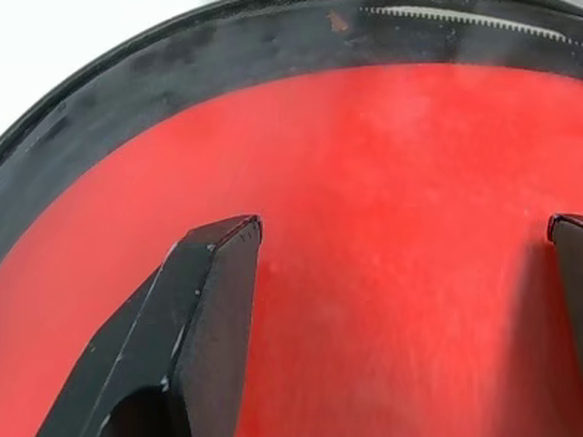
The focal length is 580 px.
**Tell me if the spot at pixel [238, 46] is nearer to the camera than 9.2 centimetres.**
no

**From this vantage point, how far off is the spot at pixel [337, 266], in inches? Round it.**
roughly 4 inches

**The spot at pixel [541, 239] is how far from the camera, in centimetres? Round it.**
roughly 10 centimetres

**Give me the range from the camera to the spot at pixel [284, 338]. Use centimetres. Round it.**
roughly 11 centimetres

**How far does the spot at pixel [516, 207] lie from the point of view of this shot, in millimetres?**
roughly 108 millimetres

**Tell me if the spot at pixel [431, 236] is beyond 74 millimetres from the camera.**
yes

